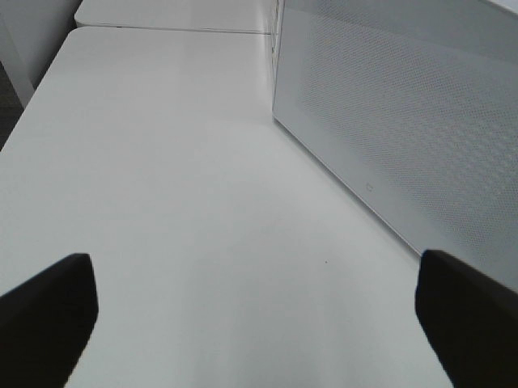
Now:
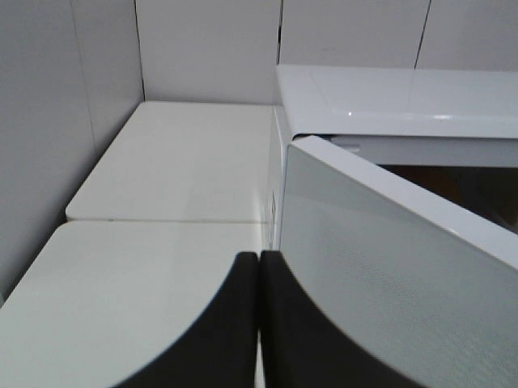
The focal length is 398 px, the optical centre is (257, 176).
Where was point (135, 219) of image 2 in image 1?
[143, 26]
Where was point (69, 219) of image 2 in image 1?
[79, 25]
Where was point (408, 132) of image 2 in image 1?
out of view
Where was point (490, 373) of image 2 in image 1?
[440, 99]
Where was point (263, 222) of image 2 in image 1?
[267, 33]
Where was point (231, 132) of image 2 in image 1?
out of view
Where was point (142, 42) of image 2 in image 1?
out of view
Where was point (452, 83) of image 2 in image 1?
out of view
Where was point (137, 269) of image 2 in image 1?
[150, 68]
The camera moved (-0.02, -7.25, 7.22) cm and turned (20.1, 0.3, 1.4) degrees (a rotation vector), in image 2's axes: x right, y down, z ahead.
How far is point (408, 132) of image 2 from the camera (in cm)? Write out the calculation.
Same point in image 1: out of view, so can't triangulate
Estimated depth ≈ 36.3 cm
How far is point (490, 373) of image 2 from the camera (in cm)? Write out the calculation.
Same point in image 1: (440, 99)
Lens distortion: small
Without the rotation = (440, 99) rotated by (-20.1, -0.3, -1.4) degrees = (436, 236)
Disparity in y = 236 − 373 = -137 px
Pixels from centre = 236 − 176 = 60 px
Depth = (focal length × move down − pixels from centre × move ahead) ÷ disparity = (398 × (-7.25) − 60 × 7.22) ÷ (-137) = (-2885.5 − 433.2) ÷ (-137) = -3318.7 ÷ (-137) = 24.2 cm
